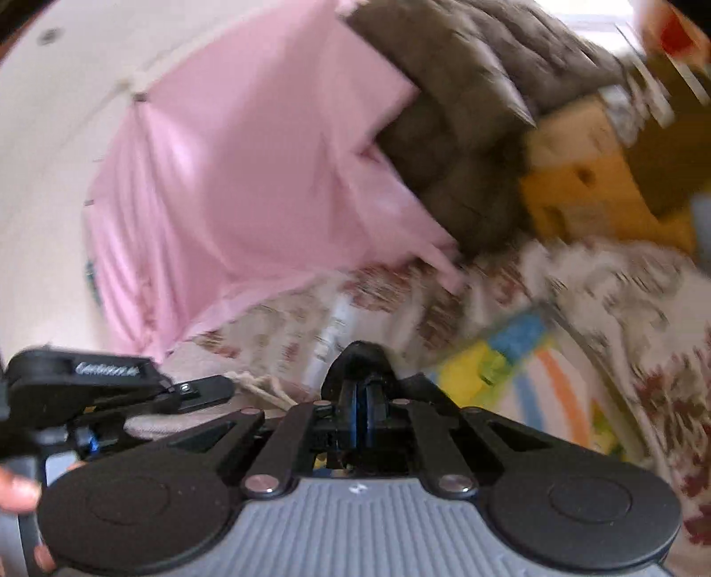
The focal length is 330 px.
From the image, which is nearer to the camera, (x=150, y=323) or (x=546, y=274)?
(x=546, y=274)

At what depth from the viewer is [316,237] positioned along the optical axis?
887 millimetres

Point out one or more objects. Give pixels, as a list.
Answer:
- frayed beige cord (262,385)

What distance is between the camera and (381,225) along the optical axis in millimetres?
612

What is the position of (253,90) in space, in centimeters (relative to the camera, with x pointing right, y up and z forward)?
(-34.1, 69.9, 85.3)

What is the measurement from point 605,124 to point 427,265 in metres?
0.389

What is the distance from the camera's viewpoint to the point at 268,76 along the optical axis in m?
0.846

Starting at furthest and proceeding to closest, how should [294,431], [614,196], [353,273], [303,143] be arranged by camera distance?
[303,143] > [353,273] > [614,196] > [294,431]

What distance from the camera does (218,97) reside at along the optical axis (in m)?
0.861

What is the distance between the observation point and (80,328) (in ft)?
3.386

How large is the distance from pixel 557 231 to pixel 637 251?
9.06 inches

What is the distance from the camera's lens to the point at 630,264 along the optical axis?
0.225 meters

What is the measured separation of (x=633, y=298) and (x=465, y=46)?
42.8cm

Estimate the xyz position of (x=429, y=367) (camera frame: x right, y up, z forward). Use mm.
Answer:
(85, -73, 392)

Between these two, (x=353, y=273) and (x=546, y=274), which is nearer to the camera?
(x=546, y=274)

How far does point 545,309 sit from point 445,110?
37.0 centimetres

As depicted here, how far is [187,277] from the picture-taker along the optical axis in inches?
35.40

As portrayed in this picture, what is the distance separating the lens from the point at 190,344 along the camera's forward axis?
0.677 metres
